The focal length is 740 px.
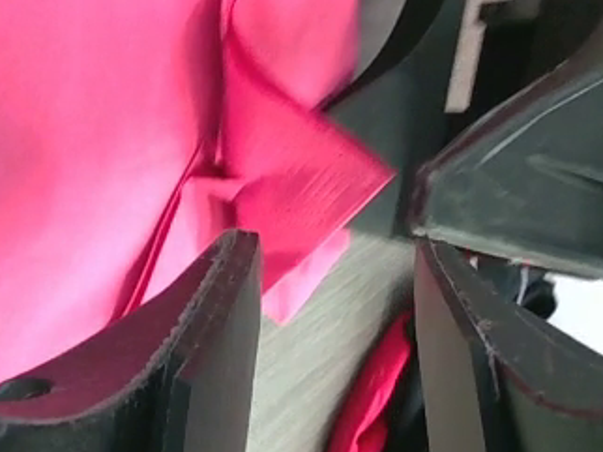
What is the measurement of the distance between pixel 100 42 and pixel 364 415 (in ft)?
0.740

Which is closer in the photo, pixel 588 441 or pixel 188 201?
pixel 588 441

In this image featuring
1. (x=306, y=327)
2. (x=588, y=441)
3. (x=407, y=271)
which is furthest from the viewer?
(x=407, y=271)

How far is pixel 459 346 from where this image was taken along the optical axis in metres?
0.094

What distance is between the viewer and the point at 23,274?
0.526 ft

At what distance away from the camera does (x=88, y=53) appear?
15.7 cm

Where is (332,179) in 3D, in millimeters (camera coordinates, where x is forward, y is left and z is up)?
(193, -8, 12)

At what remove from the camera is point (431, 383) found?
12.3cm

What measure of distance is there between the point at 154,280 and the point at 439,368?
103mm

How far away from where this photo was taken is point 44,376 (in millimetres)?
81

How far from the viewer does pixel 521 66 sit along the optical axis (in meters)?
0.247

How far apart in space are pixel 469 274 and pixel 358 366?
23.7cm

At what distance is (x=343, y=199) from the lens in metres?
0.193

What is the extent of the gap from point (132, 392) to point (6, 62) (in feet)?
0.303

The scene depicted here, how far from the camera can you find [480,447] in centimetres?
8.1

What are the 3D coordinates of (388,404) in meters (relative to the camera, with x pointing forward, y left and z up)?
(0.352, -0.041, -0.083)

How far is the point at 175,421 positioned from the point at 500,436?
0.109 ft

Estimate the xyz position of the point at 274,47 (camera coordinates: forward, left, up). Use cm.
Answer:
(20.5, 0.8, 5.0)

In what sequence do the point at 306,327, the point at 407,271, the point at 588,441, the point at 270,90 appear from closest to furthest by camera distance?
the point at 588,441
the point at 270,90
the point at 306,327
the point at 407,271

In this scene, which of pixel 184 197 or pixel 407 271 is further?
pixel 407 271

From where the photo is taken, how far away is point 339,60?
22.9 centimetres

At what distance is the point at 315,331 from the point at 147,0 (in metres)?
0.165
